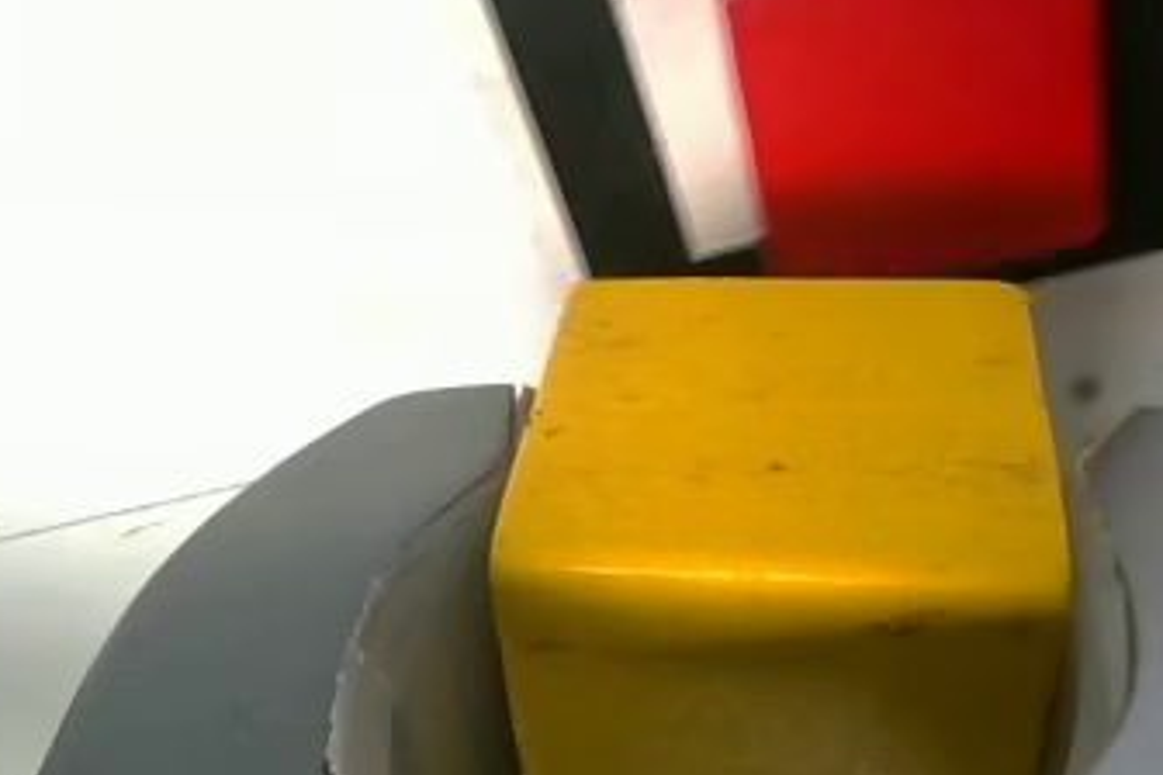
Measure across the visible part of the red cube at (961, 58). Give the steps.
True span: about 4.0 cm
Edge pixels: (741, 95), (1100, 36)
Span in pixels = sqrt((1100 - 741)^2 + (95 - 36)^2) = 364 px
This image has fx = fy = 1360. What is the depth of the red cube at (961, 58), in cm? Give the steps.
Depth = focal length * true span / span in pixels = 1360 * 4.0 / 364 = 14.9 cm
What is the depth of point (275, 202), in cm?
22.0
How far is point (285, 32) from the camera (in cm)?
20.3
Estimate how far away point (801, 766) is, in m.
0.10
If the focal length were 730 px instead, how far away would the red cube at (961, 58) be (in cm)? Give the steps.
Depth = focal length * true span / span in pixels = 730 * 4.0 / 364 = 8.0 cm
